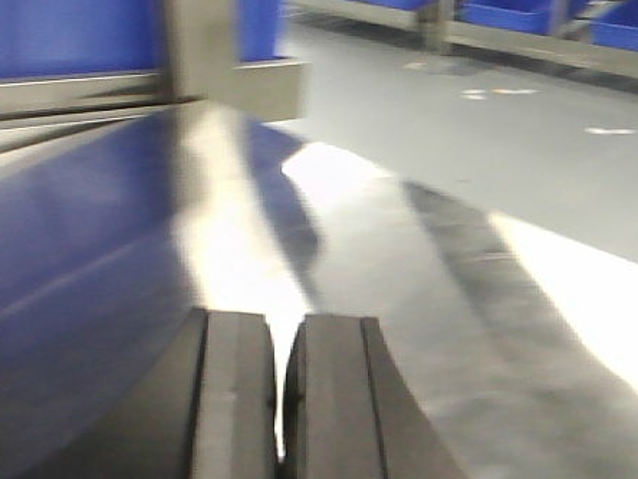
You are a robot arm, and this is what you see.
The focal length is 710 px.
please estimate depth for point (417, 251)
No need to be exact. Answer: 416 mm
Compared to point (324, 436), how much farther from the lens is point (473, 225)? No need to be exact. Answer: 358 mm
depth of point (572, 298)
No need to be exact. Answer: 370 mm
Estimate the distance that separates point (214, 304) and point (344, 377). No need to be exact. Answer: 270 mm
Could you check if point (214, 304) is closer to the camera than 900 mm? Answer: yep
